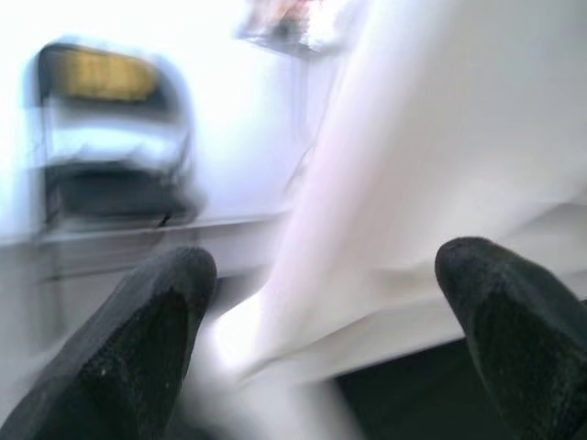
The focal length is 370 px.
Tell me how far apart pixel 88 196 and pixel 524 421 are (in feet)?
3.103

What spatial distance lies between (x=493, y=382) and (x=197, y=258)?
2.84 inches

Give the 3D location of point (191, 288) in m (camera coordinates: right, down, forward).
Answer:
(-0.024, 0.017, 0.086)

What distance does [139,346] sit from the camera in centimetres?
6.3

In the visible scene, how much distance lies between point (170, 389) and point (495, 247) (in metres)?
0.080

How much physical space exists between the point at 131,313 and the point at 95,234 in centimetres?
89.2

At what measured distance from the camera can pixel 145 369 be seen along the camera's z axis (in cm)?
6.5

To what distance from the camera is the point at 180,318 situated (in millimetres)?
76

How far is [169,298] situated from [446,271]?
68 millimetres

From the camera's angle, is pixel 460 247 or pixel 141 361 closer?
pixel 141 361

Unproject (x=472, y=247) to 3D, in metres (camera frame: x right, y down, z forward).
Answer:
(0.044, 0.008, 0.092)

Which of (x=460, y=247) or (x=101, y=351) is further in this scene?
(x=460, y=247)

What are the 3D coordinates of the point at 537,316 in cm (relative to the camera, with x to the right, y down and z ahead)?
(4.2, 1.8, 6.4)

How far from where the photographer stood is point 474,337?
0.270 feet

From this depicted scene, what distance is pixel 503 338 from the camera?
0.073 m

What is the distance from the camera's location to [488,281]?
0.256 feet

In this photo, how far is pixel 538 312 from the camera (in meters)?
0.064

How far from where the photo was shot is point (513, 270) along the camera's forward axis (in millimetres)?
75

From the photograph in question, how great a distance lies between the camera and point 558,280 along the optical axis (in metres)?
0.072
